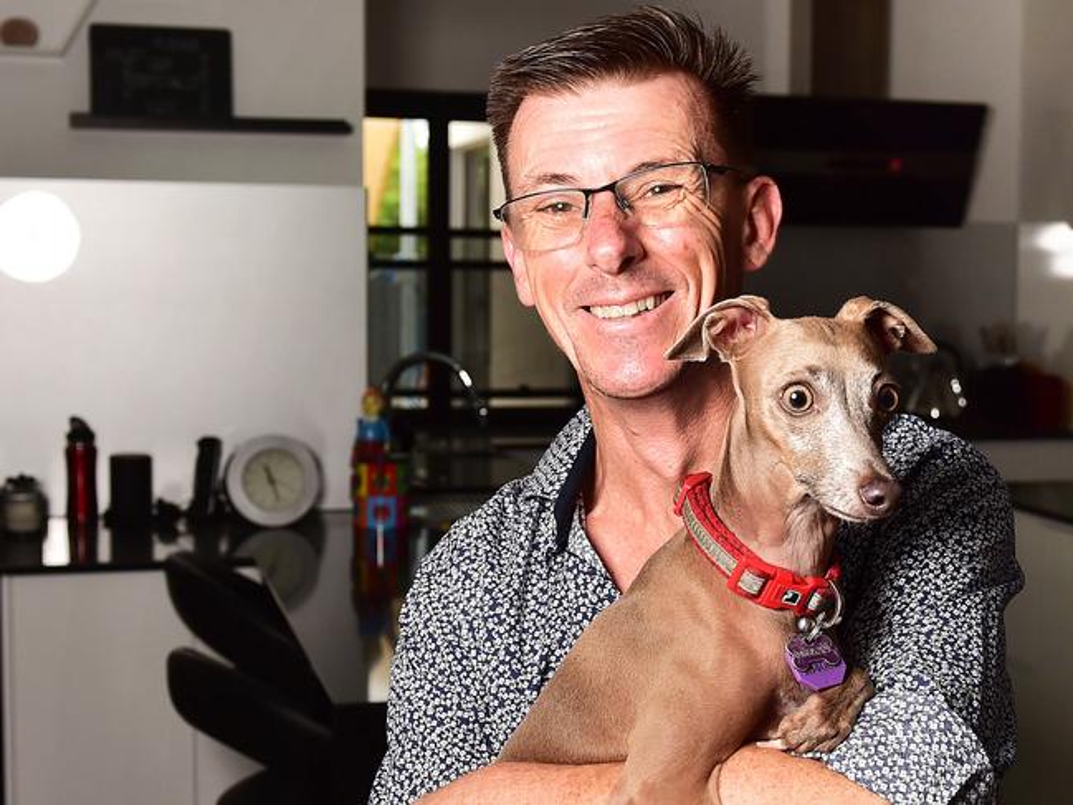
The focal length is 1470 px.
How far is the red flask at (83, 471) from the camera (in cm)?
385.5
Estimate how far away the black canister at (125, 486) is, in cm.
387.5
